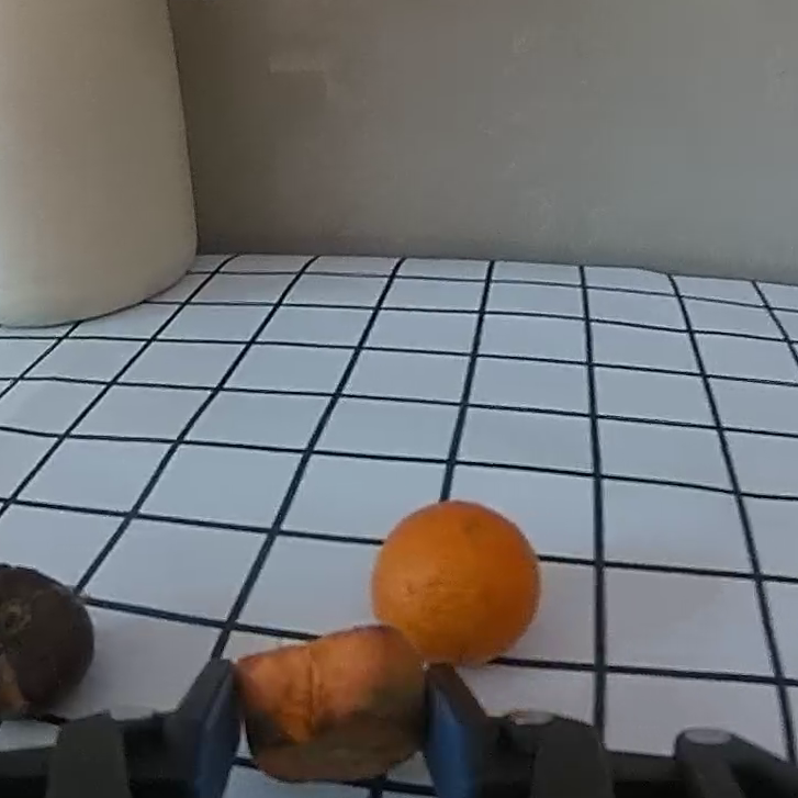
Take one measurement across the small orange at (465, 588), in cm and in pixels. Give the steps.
True span ≈ 3.8 cm
Endpoints: (395, 527), (520, 635)
Span in pixels = √((520 − 395)² + (635 − 527)²) = 165 px
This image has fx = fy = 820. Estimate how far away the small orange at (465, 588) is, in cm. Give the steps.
Distance = focal length × true span ÷ span in pixels = 820 × 3.8 ÷ 165 = 18.9 cm
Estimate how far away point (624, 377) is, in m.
0.303
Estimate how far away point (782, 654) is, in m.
0.184
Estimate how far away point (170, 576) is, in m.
0.226
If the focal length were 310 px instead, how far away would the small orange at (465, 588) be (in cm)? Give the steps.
Distance = focal length × true span ÷ span in pixels = 310 × 3.8 ÷ 165 = 7.1 cm
